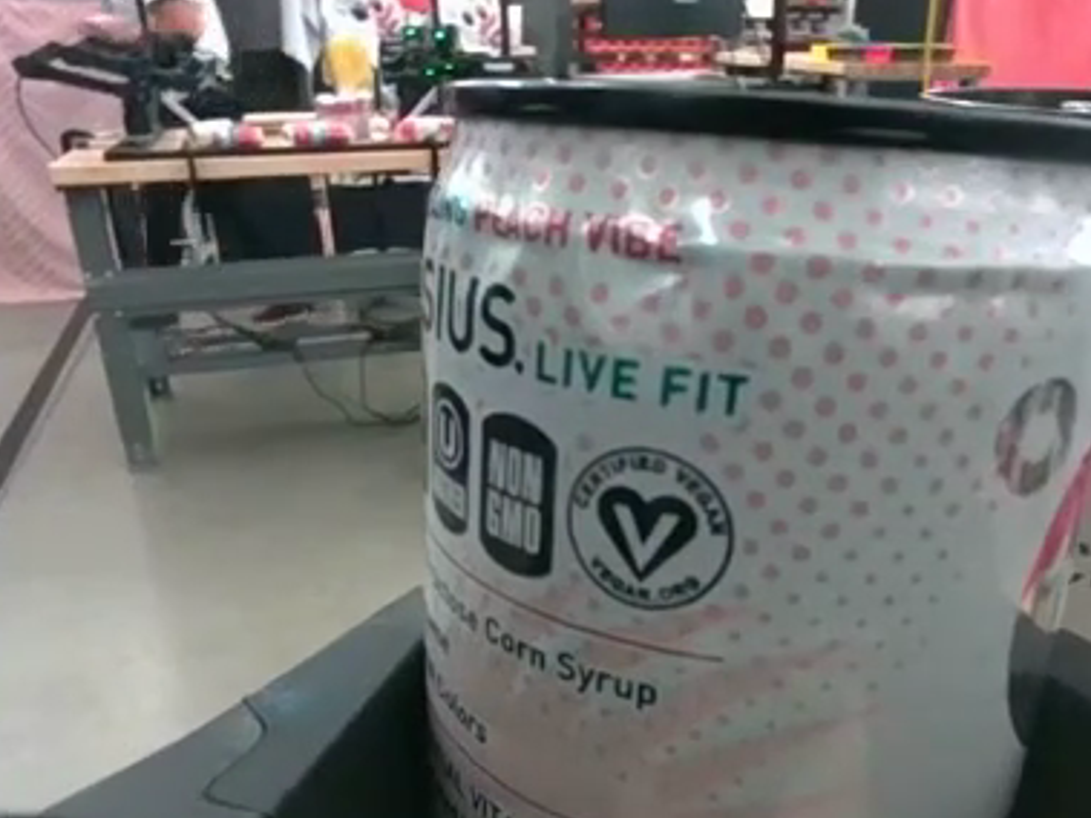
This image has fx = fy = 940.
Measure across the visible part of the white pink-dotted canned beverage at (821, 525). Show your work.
Physical size ≈ 4.2 cm
Edge pixels: (427, 525), (1046, 525)
Size in pixels = 1046 - 427 = 619 px
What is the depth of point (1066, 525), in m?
0.063
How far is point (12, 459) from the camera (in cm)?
260.2
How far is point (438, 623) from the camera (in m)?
0.073
